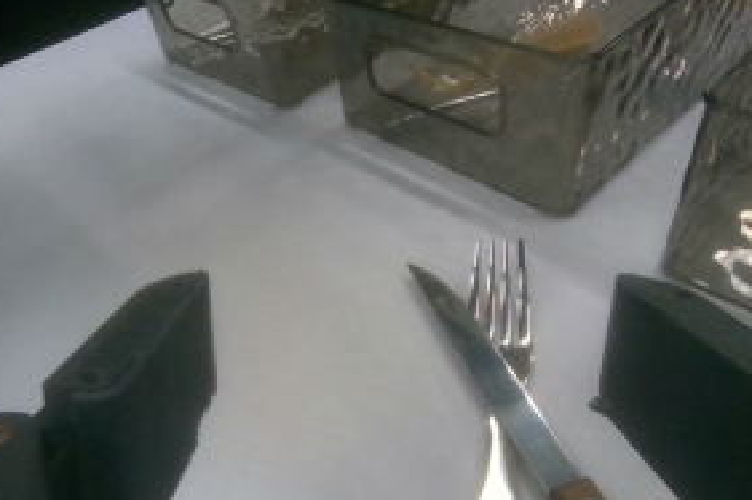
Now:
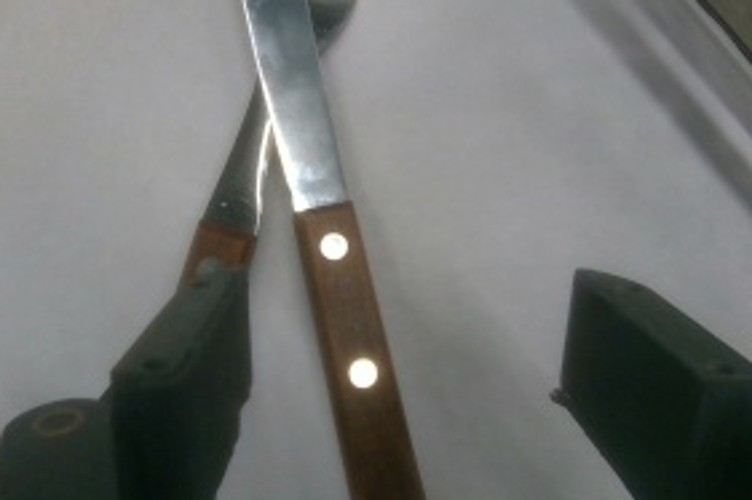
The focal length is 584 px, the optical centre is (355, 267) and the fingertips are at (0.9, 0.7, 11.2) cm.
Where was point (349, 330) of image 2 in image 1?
out of view
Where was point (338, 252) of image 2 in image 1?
out of view
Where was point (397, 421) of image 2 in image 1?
out of view
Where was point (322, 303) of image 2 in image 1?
out of view
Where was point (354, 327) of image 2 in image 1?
out of view
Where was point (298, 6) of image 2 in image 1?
[499, 359]
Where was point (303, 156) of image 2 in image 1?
[539, 454]
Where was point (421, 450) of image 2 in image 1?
out of view
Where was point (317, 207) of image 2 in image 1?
[564, 484]
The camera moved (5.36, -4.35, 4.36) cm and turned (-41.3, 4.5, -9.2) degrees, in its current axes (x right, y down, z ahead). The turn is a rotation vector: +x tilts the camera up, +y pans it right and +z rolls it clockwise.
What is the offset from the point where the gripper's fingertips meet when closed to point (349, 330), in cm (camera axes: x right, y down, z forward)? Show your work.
In image 1: out of view, so can't triangulate
Estimated depth ≈ 12.3 cm
Right of the camera = (x − centre x) × depth ÷ focal length = (349 − 355) × 12.3 ÷ 584 = -0.1 cm
Down from the camera = (y − centre y) × depth ÷ focal length = (330 − 267) × 12.3 ÷ 584 = 1.3 cm
From the fingertips = (right, down, depth) − fingertips = (-0.1, 1.3, 12.3) − (0.9, 0.7, 11.2) = (-1.0, 0.6, 1.1) cm
If I closed now, would that point be between the fingertips? maybe
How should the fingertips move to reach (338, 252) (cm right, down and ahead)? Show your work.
In image 1: out of view, so can't triangulate
Estimated depth ≈ 12.5 cm
Right of the camera = (x − centre x) × depth ÷ focal length = (338 − 355) × 12.5 ÷ 584 = -0.4 cm
Down from the camera = (y − centre y) × depth ÷ focal length = (252 − 267) × 12.5 ÷ 584 = -0.3 cm
From the fingertips = (right, down, depth) − fingertips = (-0.4, -0.3, 12.5) − (0.9, 0.7, 11.2) = (-1.3, -1.0, 1.3) cm
If I closed now, would that point be between the fingertips? no
